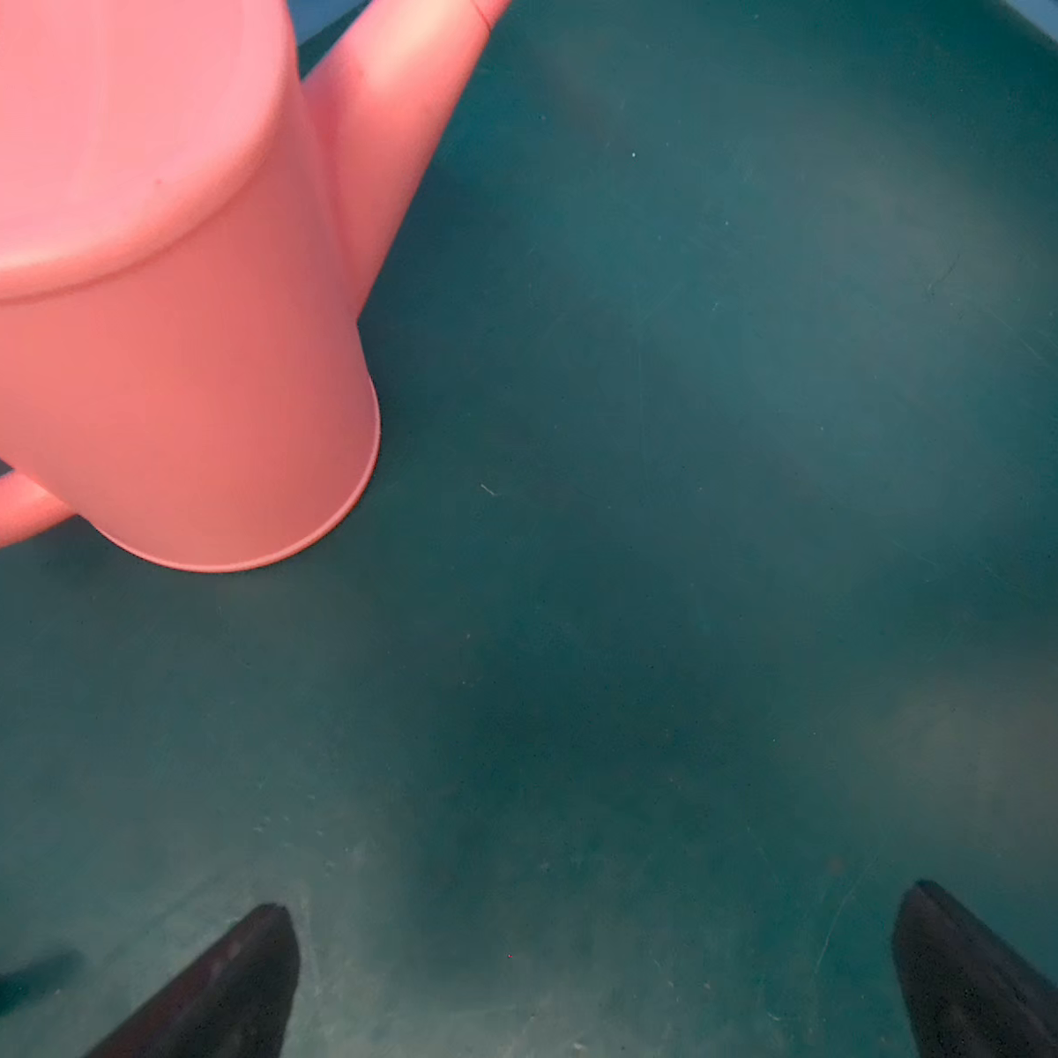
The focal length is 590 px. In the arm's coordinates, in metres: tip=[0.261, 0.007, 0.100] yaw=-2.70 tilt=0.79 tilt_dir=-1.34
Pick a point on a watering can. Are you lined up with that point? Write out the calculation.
Watering can: pixel (70, 320)
Spot straight below the gripper: (516, 847)
Gap right in the image: about -0.080 m
Gap up in the image: about 0.080 m
Image right, in the arm's axes = (cos(yaw), sin(yaw)) = (cos(-2.70), sin(-2.70)) = (-0.904, -0.427)
Image up, in the arm's axes = (-sin(yaw), cos(yaw)) = (0.427, -0.904)
Move = gap right * image right + gap up * image up = -0.080 * (-0.904, -0.427) + 0.080 * (0.427, -0.904) = (0.106, -0.038) m
Goal = tip + move = (0.261, 0.007) + (0.106, -0.038) = (0.367, -0.031) m
Length of the move = sqrt(0.106^2 + (-0.038)^2) = 0.113 m
Lined up (within 0.02 m)? 0.113 >= 0.02, so no
